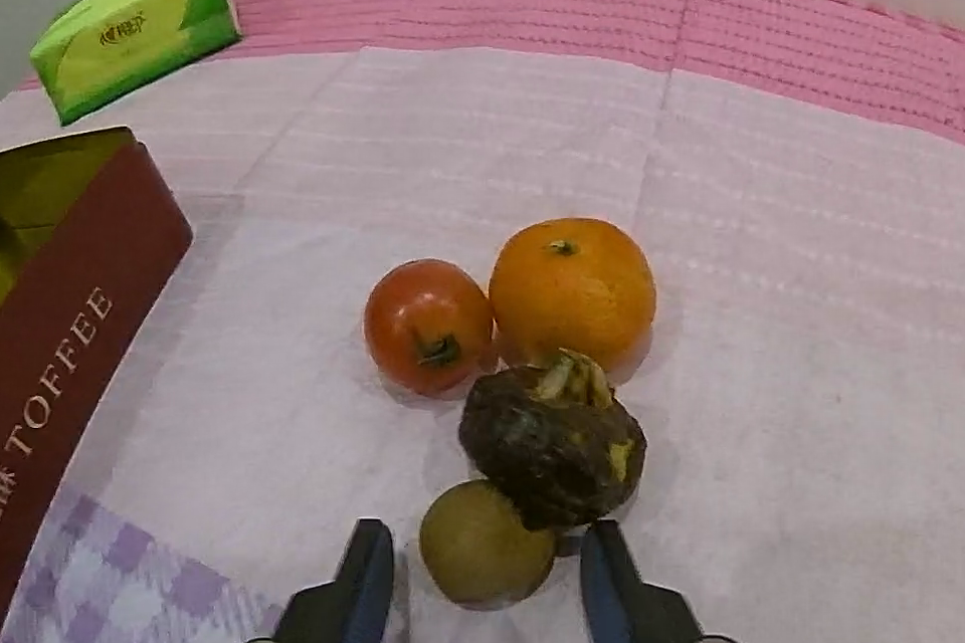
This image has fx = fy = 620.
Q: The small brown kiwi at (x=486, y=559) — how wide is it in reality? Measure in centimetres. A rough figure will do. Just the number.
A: 3
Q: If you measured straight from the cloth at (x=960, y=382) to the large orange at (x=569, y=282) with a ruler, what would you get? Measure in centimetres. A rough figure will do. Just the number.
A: 12
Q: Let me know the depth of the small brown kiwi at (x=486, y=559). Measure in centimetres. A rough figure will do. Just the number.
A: 11
